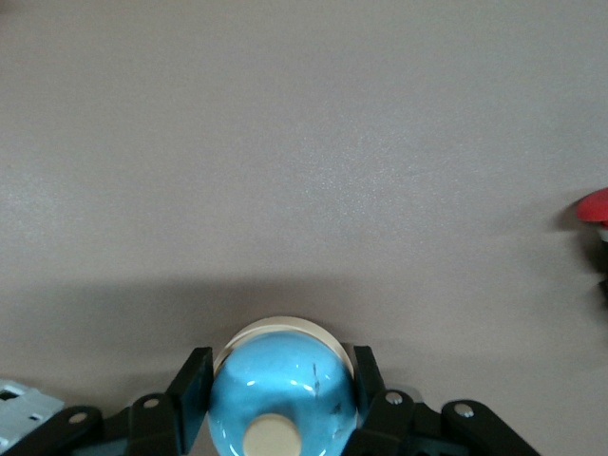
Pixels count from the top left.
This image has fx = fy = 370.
[request] Give me the range from the camera to the light-blue bell at pixel 282,386. [centimetres] Answer in JSON.
[reply] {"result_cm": 13.0}
[request] What is the direct line distance between the light-blue bell at pixel 282,386 and point 312,437 (centimetres)? Answer in JSON.
[reply] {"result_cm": 2.1}
[request] how far is point 571,82 from point 417,417 in real life
[centimetres] Answer in JSON.
[reply] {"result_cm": 16.7}
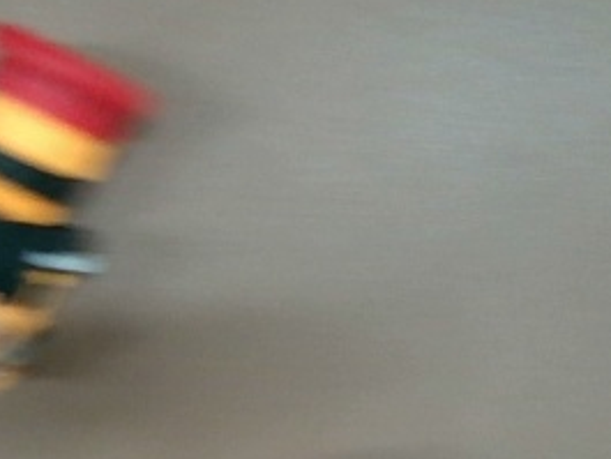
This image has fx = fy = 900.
[request] Give me the range from the camera to point 51,24. [centimetres] Answer in JSON.
[reply] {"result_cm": 21.1}
[request] What is the direct line distance between point 132,335 and point 328,141 (centimetres)? Answer in JSON.
[reply] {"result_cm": 6.6}
[request] how far is point 605,372 from point 51,24 in real life
[centimetres] Answer in JSON.
[reply] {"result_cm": 15.7}
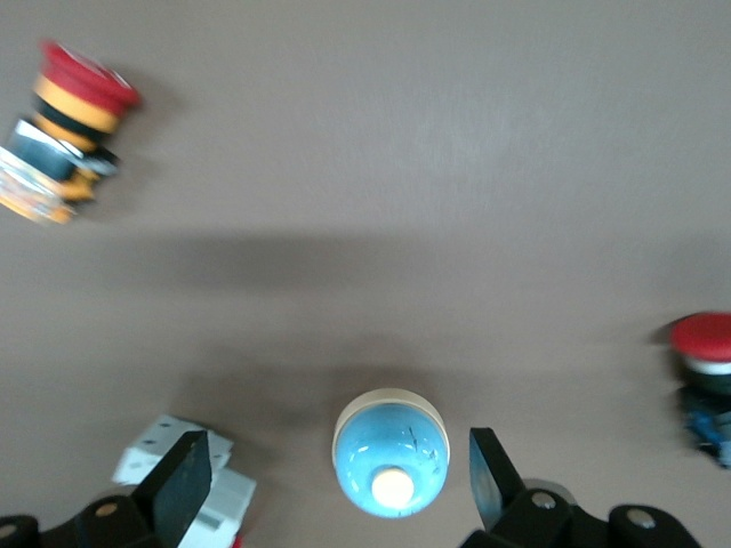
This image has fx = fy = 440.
[request] Give me the range from the camera to the blue-domed bell at pixel 390,453. [centimetres] Answer in JSON.
[reply] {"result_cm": 21.2}
[request] What is the direct line distance between point 149,494 and the blue-domed bell at pixel 390,453 (centimetres)? Answer in JSON.
[reply] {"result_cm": 12.3}
[request] how far is point 313,40 from point 703,341 in real life
[centimetres] Answer in JSON.
[reply] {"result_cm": 24.0}
